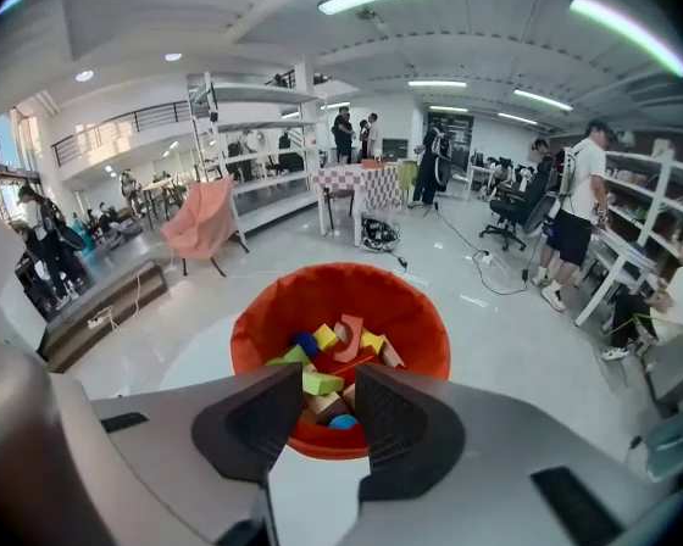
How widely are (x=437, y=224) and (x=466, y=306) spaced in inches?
58.75

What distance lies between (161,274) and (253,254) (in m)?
1.087

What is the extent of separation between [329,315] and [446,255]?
1.911 m

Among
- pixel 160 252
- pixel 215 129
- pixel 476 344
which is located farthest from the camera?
pixel 160 252

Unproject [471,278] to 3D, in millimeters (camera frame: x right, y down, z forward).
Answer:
(1171, 49, 1479)

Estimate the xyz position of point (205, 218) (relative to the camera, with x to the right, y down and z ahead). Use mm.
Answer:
(-1129, -457, 1278)

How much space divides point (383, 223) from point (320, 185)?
2.598 feet

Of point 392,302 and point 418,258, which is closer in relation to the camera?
point 392,302

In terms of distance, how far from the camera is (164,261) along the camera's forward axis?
1676 millimetres

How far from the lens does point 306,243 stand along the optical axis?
201.6 cm

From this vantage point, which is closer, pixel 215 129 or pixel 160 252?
pixel 215 129

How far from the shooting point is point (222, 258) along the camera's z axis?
1819 mm

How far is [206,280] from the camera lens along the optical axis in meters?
1.523

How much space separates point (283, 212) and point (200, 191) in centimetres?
113.3

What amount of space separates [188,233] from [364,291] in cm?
199.0

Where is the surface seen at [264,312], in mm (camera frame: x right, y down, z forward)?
(-74, 38, 166)

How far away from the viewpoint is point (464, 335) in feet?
3.482

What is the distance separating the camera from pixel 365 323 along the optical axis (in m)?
0.235

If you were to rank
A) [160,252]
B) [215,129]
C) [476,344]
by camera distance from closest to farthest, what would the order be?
[476,344] < [215,129] < [160,252]

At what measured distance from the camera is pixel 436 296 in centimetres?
133.8

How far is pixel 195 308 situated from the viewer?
49.01 inches

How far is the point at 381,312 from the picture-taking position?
0.704 feet

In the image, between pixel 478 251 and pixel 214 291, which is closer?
pixel 214 291
